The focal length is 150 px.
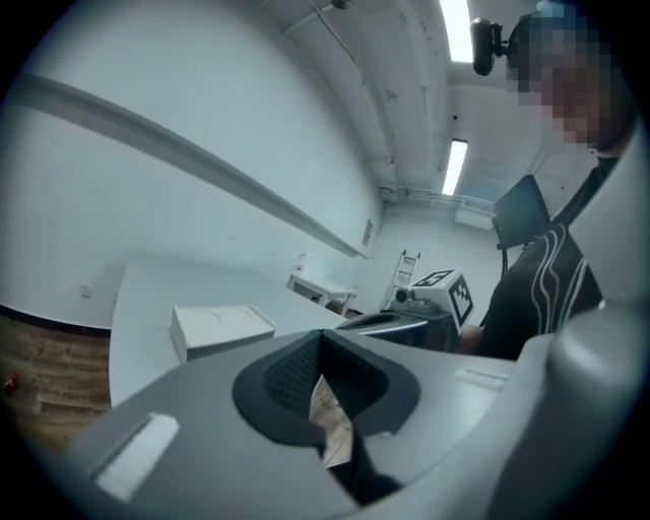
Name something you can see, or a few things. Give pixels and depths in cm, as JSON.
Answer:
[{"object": "box", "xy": [219, 327], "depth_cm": 29.6}]

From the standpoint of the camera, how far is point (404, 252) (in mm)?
3319

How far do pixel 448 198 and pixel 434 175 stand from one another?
63.1 cm

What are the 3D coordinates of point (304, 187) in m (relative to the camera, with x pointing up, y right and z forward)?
(0.732, -0.211, 1.474)

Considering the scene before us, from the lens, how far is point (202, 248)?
3.200 feet

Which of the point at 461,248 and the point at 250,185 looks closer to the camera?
the point at 250,185

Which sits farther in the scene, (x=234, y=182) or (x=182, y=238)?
(x=234, y=182)

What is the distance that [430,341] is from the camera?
0.146 m

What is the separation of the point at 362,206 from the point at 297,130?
1776 millimetres

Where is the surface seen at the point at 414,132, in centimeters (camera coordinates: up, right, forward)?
(188.1, 133.6, 169.6)

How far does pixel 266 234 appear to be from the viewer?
1433 millimetres

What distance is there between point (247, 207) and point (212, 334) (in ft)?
3.915

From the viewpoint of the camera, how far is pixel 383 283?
346.5cm

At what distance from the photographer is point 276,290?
99.3 centimetres

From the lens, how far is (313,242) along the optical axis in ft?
6.733

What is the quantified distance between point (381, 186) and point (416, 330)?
3529 mm

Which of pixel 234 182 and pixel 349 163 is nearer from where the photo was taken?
pixel 234 182

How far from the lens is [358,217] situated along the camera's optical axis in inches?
104.20
